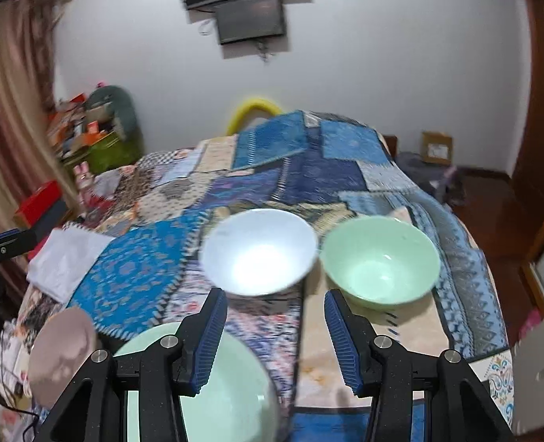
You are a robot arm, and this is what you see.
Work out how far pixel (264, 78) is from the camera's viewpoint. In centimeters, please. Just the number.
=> 134.5
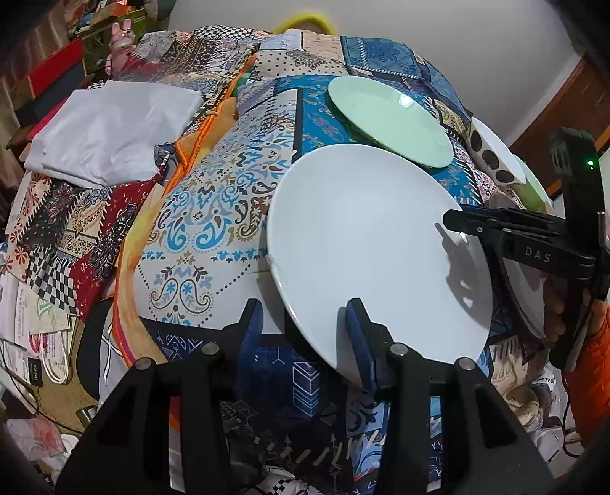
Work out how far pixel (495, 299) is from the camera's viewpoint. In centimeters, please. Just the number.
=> 16.3
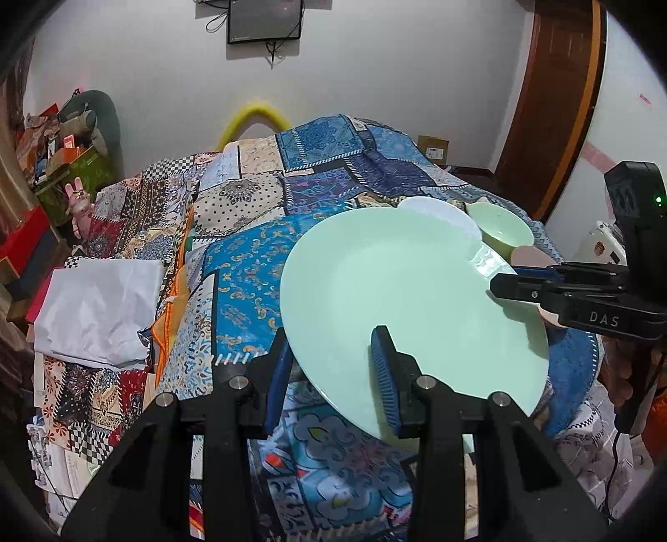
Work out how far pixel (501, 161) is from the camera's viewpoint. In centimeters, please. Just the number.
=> 190.9
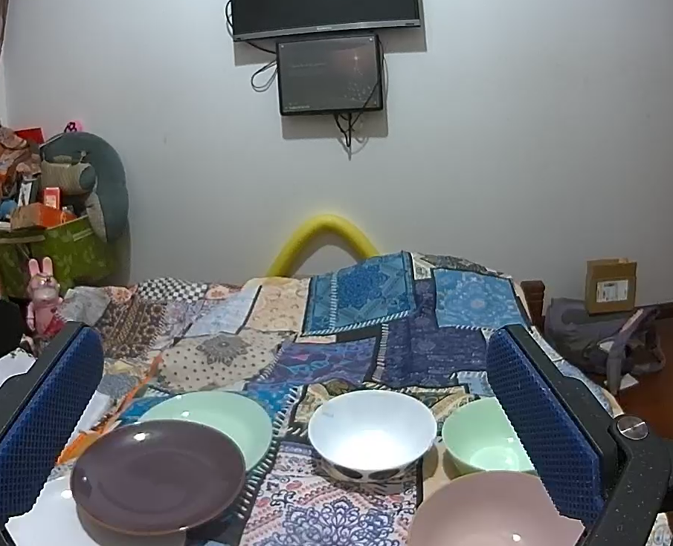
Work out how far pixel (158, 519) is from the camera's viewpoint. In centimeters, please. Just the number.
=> 39.4
